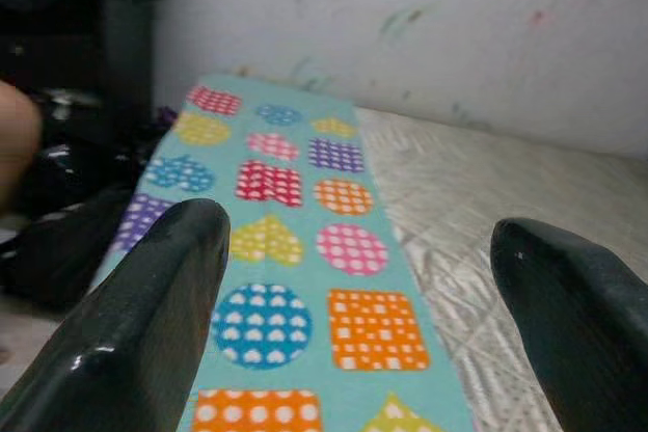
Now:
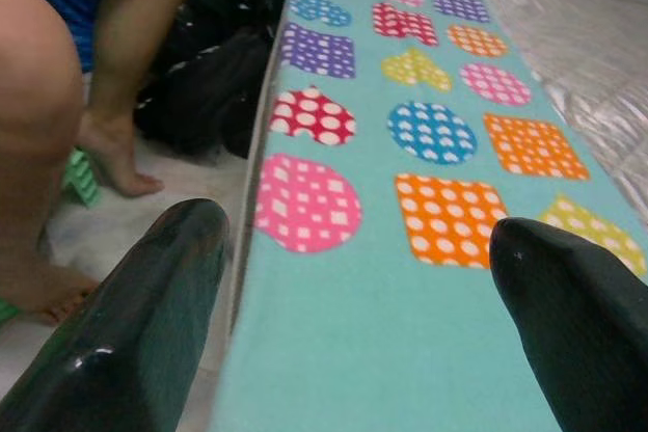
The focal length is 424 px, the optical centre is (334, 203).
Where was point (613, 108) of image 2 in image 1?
[472, 264]
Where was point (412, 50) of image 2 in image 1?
[268, 216]
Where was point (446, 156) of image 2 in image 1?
[270, 356]
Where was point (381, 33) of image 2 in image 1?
[242, 197]
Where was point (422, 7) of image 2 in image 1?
[296, 161]
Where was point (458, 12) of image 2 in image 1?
[333, 164]
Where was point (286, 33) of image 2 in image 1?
[131, 207]
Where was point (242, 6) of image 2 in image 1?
[120, 157]
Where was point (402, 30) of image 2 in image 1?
[263, 192]
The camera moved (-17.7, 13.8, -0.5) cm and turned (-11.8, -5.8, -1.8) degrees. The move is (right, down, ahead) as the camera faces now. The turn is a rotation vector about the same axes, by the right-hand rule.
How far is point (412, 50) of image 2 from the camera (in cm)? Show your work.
Same point in image 1: (268, 216)
Lens distortion: small
Without the rotation = (268, 216) rotated by (11.8, 5.8, 1.8) degrees = (312, 127)
Shift in x = 312 - 412 = -100 px
Pixels from centre = 312 - 334 = -22 px
Depth = (focal length * move right - pixels from centre * move ahead) / shift = (424 * (-17.7) - (-22) * (-0.5)) / (-100) = (-7504.8 - 11) / (-100) = -7515.8 / (-100) = 75.2 cm
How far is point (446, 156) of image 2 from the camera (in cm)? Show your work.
Same point in image 1: (270, 356)
Lens distortion: small
Without the rotation = (270, 356) rotated by (11.8, 5.8, 1.8) degrees = (312, 261)
Shift in x = 312 - 446 = -134 px
Pixels from centre = 312 - 334 = -22 px
Depth = (focal length * move right - pixels from centre * move ahead) / shift = (424 * (-17.7) - (-22) * (-0.5)) / (-134) = (-7504.8 - 11) / (-134) = -7515.8 / (-134) = 56.1 cm
